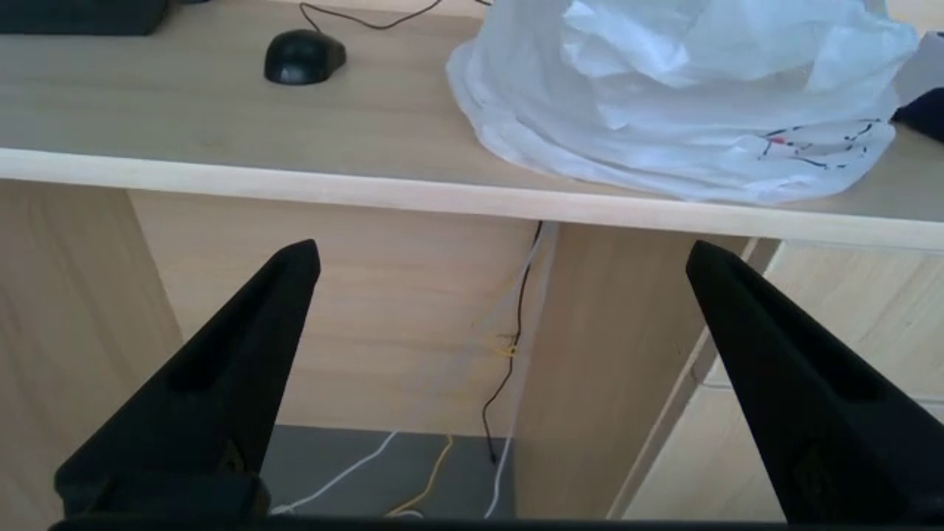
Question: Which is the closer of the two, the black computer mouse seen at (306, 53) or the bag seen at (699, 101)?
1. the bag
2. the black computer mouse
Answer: 1

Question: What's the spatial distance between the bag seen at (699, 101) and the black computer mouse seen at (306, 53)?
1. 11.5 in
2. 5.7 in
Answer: 1

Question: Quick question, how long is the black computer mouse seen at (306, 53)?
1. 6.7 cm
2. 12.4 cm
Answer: 1

